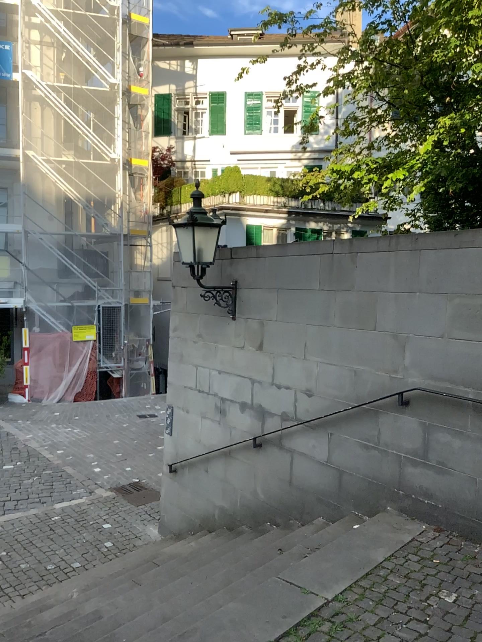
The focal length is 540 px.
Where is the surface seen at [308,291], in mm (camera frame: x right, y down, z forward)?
(599, -201, 4688)

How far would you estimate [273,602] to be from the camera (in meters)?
2.86

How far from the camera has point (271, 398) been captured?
500 centimetres

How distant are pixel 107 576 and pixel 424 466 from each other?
104 inches

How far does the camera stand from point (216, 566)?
355 cm

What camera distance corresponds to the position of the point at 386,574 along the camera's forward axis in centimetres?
311

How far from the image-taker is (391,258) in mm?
4016

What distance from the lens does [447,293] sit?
11.9 ft

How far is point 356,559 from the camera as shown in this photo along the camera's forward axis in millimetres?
3297

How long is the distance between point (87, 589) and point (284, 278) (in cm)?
307

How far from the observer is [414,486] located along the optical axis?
3793 millimetres

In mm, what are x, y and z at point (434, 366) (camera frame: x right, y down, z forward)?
(1340, 360, 3715)

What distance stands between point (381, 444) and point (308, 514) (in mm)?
955

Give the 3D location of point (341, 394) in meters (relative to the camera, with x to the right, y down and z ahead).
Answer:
(0.83, 0.65, 4.38)

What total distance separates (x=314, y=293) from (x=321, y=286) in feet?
0.34

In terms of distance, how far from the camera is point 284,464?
4.77 meters
